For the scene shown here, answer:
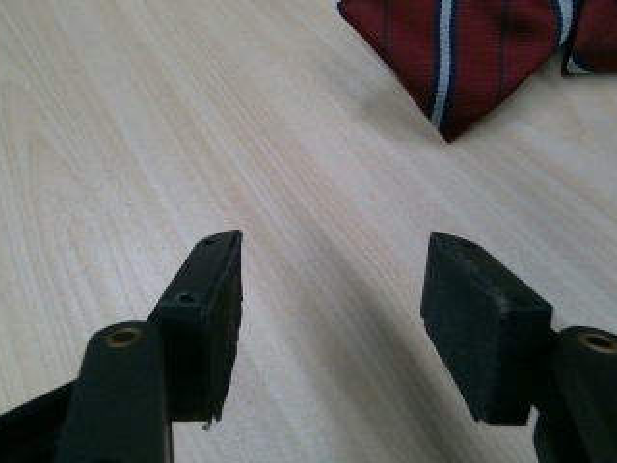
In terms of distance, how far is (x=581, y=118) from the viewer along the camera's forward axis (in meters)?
0.145

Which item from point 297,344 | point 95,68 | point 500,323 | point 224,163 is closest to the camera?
point 500,323

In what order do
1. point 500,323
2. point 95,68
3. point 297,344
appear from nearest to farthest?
point 500,323, point 297,344, point 95,68

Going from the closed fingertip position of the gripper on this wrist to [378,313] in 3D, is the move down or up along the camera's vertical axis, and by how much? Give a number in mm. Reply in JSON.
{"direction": "down", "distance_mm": 20}

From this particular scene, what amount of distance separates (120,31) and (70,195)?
86 mm

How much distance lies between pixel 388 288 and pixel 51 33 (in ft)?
0.683

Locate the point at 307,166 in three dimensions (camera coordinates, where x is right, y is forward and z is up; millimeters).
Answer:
(0, 157, 24)

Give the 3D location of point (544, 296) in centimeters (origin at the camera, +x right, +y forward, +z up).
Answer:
(7.2, 12.9, -2.0)

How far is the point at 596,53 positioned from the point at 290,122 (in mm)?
105

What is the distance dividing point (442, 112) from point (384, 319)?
7.1 centimetres

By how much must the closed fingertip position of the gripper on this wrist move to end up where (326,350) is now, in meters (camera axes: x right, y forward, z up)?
(0.001, 0.022, -0.032)

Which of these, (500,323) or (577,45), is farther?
(577,45)

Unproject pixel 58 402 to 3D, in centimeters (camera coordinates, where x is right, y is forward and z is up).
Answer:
(-3.9, 6.3, -2.6)

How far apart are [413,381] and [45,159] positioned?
6.91 inches

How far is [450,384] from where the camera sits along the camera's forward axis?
0.126 meters

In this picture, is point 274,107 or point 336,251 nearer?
point 336,251

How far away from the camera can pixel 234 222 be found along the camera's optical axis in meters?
0.155

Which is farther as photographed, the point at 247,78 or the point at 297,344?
the point at 247,78

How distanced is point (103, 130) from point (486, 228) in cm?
16.0

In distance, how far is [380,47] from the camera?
0.457 feet

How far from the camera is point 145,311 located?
149mm

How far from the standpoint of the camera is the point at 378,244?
5.63 inches

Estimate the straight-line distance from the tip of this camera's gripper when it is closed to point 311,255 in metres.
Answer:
0.033

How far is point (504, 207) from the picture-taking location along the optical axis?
0.140 meters

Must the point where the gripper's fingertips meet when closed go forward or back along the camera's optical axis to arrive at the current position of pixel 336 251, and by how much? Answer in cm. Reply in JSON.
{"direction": "forward", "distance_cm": 3.2}

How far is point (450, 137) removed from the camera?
14.8cm

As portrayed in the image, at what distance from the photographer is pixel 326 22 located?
0.581 feet
